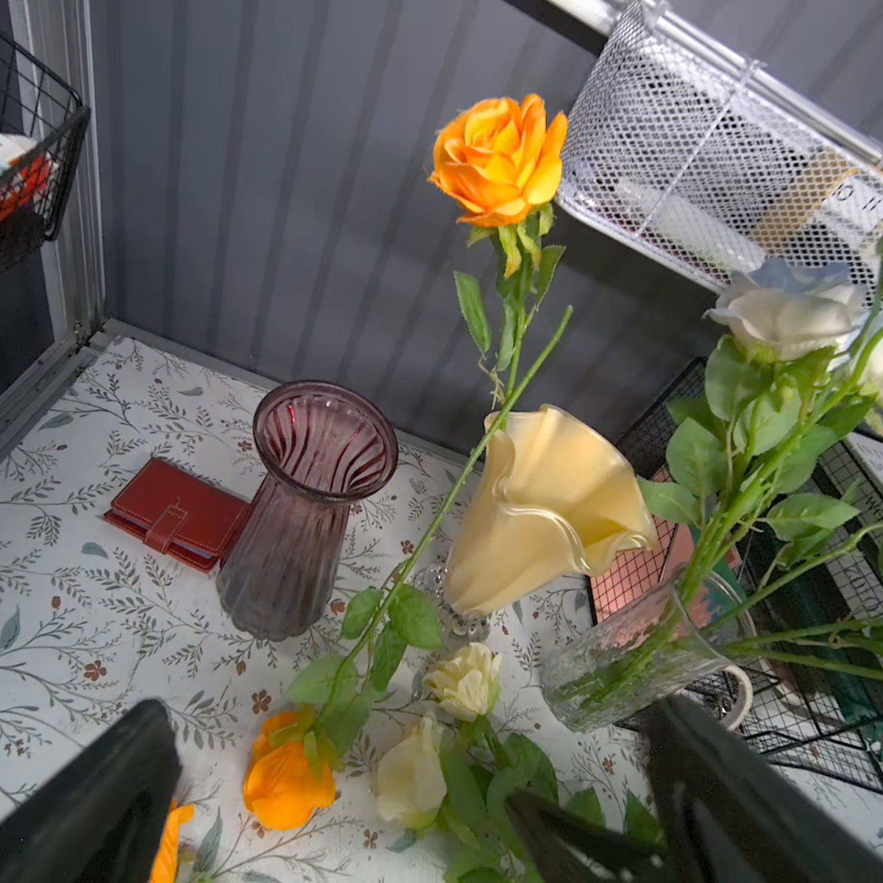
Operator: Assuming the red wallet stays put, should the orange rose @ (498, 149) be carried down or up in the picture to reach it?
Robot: down
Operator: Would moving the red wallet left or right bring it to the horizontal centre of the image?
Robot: right
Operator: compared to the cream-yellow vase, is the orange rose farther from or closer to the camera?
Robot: closer
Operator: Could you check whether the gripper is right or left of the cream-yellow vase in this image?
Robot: left
